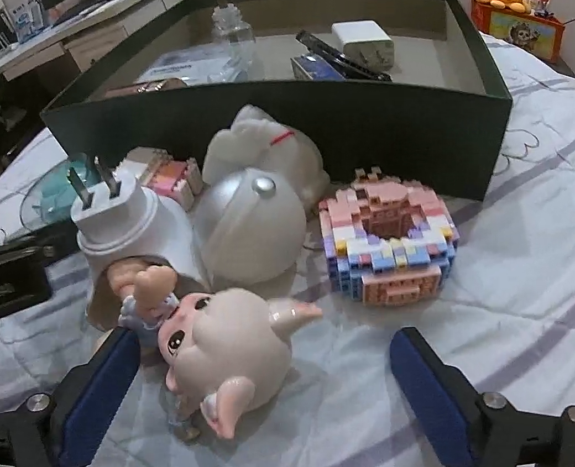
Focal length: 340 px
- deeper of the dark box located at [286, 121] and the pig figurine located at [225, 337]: the dark box
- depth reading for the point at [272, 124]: 13 centimetres
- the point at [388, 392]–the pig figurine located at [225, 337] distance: 6 centimetres
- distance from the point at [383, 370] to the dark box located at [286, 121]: 11 centimetres
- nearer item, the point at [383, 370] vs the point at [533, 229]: the point at [383, 370]
